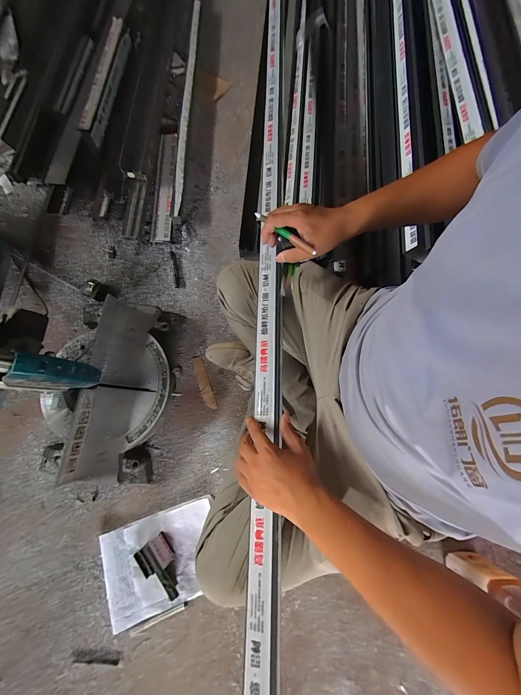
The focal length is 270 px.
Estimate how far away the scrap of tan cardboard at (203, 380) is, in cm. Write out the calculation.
Edges: (196, 356), (212, 409)
Real size ~ 16.0 cm
Size in pixels = sqrt((212 - 196)**2 + (409 - 356)**2) = 55 px
Depth = focal length * real size / size in pixels = 270 * 16.0 / 55 = 78.5 cm
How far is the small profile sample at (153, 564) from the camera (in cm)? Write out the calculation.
Edges: (146, 542), (178, 596)
Real size ~ 14.9 cm
Size in pixels = sqrt((178 - 146)**2 + (596 - 542)**2) = 63 px
Depth = focal length * real size / size in pixels = 270 * 14.9 / 63 = 63.9 cm
